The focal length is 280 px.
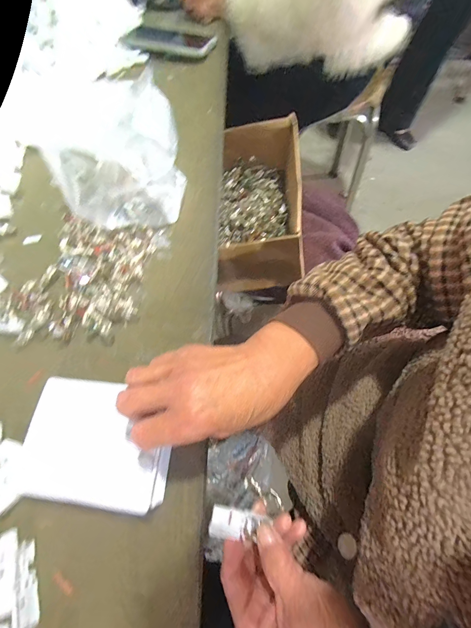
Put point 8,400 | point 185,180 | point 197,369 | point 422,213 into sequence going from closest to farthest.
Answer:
point 197,369
point 8,400
point 185,180
point 422,213

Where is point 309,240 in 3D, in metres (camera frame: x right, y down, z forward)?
(0.143, -0.143, 0.554)

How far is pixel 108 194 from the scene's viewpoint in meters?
0.325

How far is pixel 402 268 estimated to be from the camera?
0.266 metres

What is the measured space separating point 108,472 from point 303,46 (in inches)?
31.03

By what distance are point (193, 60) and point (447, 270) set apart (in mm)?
572

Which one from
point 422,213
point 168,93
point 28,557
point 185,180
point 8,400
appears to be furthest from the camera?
point 422,213

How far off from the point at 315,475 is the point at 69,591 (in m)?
0.266

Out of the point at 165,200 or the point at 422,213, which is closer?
the point at 165,200

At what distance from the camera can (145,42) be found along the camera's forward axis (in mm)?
540

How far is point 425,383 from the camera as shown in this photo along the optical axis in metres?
0.217

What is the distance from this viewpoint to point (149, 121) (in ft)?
0.967

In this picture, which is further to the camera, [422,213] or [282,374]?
[422,213]

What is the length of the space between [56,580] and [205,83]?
67.9 cm

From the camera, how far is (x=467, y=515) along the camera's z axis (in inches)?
6.08

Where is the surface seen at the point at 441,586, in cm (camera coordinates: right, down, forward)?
(11.6, 15.3, 16.0)

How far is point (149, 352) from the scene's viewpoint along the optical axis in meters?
0.309

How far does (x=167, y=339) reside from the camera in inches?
12.46

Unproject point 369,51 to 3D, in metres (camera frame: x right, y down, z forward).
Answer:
(0.304, -0.595, 0.645)

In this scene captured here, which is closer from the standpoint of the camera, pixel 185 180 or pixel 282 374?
pixel 282 374

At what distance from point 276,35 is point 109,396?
728 mm

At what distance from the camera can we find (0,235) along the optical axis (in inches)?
15.24

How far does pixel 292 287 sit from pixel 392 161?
148.2 centimetres
